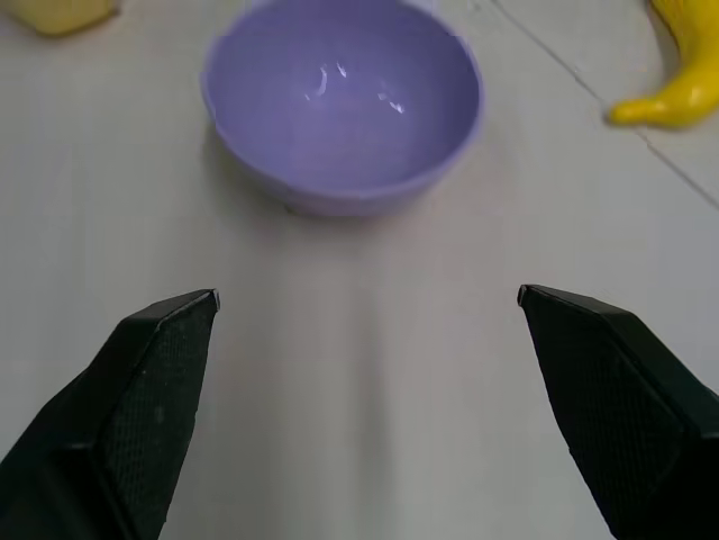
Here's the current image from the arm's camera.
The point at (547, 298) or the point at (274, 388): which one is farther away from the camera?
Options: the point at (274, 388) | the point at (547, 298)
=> the point at (274, 388)
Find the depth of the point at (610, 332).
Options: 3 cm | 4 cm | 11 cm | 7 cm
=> 7 cm
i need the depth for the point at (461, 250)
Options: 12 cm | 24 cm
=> 24 cm
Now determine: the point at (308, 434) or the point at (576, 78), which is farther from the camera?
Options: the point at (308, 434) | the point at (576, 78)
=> the point at (576, 78)
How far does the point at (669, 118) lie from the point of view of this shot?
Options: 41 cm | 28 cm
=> 28 cm
